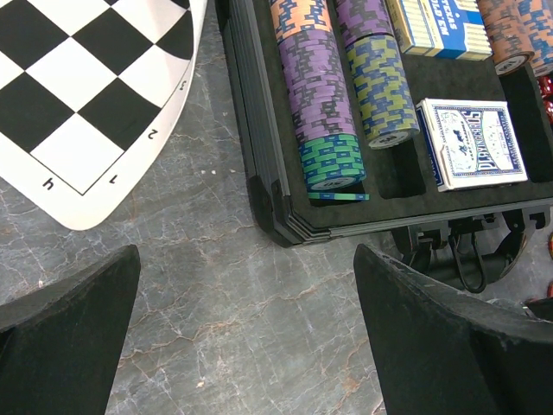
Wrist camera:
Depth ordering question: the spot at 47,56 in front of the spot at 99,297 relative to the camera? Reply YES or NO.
NO.
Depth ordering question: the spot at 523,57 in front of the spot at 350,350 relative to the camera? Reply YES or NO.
NO.
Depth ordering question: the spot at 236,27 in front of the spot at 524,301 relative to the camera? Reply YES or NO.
YES.
